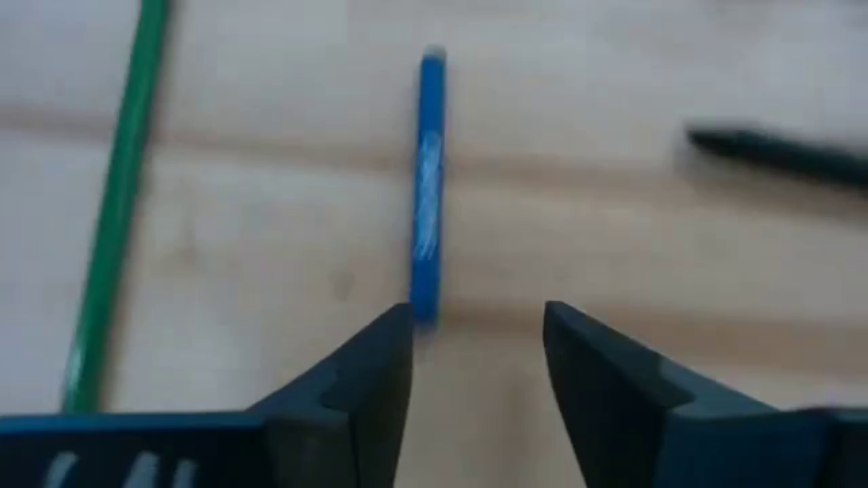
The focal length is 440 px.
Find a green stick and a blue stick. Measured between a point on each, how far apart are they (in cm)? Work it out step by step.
Green stick: at (115, 204), depth ≈ 13.0 cm
Blue stick: at (427, 190), depth ≈ 12.6 cm
Gap across the image ≈ 9.4 cm
Depth gap = 13.0 − 12.6 = 0.4 cm
Distance = √(gap across the image² + depth gap²) = √(9.4² + 0.4²) = 9.4 cm
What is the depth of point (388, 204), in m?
0.13
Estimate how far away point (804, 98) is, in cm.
13.2
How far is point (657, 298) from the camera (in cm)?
12.3
